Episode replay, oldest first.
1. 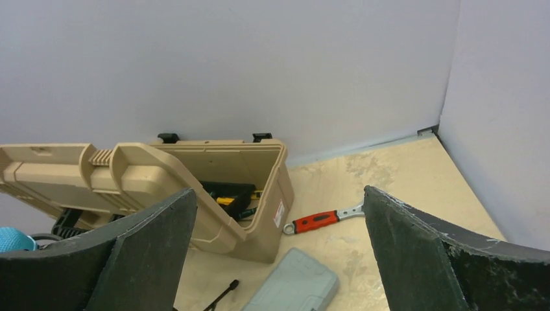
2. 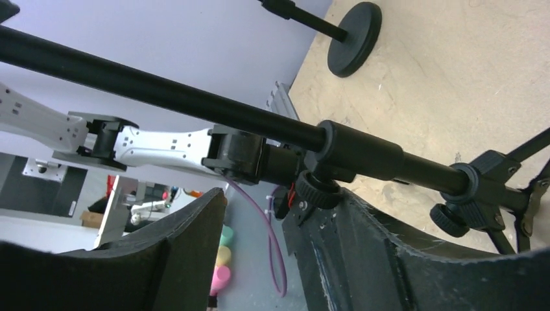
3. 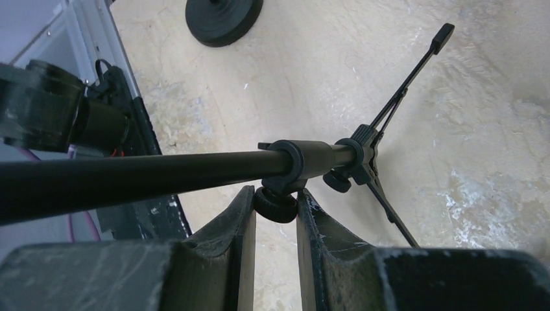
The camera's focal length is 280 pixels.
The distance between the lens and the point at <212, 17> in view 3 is 342mm.
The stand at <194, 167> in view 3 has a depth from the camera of 76mm.
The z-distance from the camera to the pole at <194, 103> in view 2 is 100mm.
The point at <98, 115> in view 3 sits 339mm from the camera.
